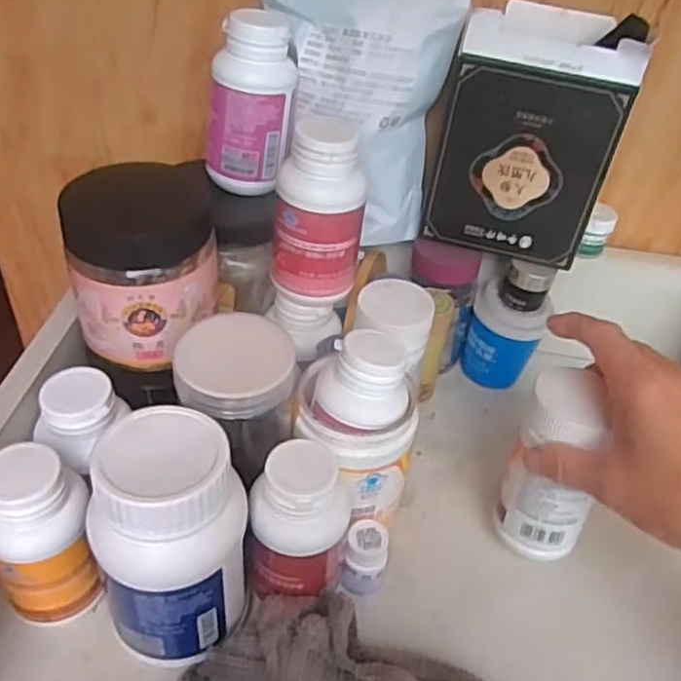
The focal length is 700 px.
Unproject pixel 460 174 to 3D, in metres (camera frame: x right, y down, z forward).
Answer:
(0.081, -0.112, 0.473)

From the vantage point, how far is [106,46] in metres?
0.499

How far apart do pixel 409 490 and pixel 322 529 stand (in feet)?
0.441

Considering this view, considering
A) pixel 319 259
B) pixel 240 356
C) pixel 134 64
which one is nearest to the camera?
pixel 240 356

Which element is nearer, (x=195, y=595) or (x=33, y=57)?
(x=195, y=595)

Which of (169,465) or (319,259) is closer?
(169,465)

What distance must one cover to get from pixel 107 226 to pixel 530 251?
0.287 meters

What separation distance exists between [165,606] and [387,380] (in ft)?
0.519

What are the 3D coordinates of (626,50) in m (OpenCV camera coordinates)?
(0.169, -0.171, 0.410)

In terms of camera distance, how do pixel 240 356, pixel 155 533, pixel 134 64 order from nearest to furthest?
pixel 155 533 → pixel 240 356 → pixel 134 64

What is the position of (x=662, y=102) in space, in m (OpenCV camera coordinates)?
(0.219, -0.162, 0.474)

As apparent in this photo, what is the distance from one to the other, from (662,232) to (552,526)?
267 millimetres

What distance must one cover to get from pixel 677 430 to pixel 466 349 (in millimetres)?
249

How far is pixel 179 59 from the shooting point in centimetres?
50.0

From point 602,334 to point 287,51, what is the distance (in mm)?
261

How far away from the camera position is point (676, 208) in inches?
20.72

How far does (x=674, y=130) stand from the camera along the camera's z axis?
0.484 m

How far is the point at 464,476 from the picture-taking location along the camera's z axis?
1.655ft

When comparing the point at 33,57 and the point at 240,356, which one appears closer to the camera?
the point at 240,356

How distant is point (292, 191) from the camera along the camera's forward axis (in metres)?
0.402

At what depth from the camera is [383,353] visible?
15.35 inches

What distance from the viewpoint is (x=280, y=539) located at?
358 mm

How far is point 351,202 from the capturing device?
0.408 metres
